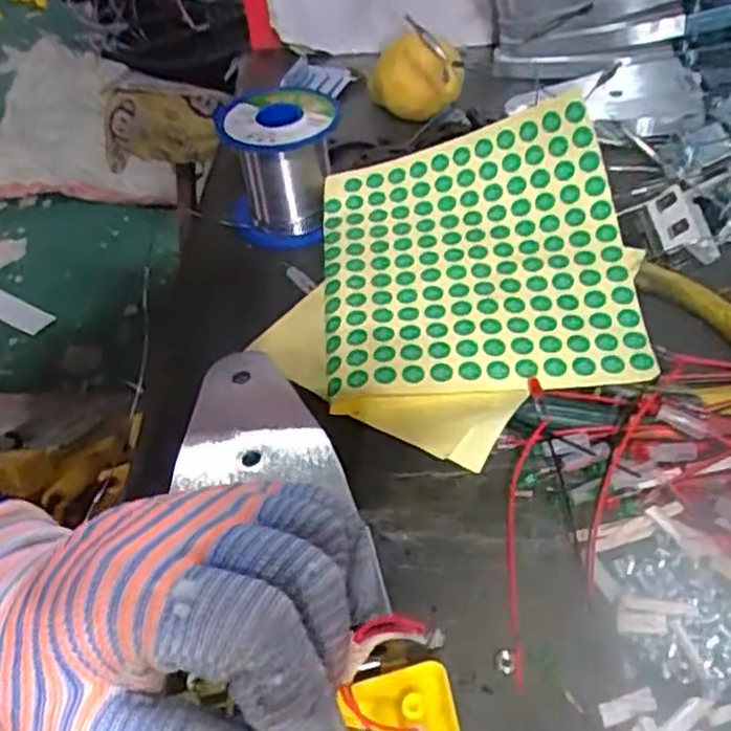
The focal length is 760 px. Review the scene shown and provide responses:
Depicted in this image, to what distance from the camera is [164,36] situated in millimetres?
693

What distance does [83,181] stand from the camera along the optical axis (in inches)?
82.57

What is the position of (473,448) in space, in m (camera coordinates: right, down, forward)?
(0.044, 0.034, 0.305)

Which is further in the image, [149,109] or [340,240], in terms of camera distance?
[149,109]

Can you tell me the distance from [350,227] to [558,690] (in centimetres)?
24.4

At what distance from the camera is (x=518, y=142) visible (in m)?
0.384

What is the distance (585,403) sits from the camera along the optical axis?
314mm

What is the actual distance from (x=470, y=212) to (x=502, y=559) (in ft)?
0.595

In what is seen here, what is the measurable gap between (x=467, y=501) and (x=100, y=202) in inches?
77.35

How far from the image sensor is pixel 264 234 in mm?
436

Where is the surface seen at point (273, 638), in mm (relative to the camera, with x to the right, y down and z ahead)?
(-20, 61, 168)

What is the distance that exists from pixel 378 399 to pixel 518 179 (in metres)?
0.142

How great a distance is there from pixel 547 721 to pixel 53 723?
0.146m

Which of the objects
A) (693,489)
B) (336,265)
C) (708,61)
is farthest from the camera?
(708,61)

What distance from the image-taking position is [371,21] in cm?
60.3

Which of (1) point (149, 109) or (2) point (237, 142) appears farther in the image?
(1) point (149, 109)

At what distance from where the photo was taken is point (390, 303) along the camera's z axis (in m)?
0.355

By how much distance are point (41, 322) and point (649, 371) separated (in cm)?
156.8

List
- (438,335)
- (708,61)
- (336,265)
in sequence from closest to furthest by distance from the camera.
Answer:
(438,335) → (336,265) → (708,61)

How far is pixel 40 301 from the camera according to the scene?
166.6cm

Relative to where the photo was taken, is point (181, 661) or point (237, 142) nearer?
point (181, 661)

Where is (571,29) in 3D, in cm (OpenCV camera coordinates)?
(14.4, -23.4, 52.8)

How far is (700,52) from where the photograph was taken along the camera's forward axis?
51.2 cm
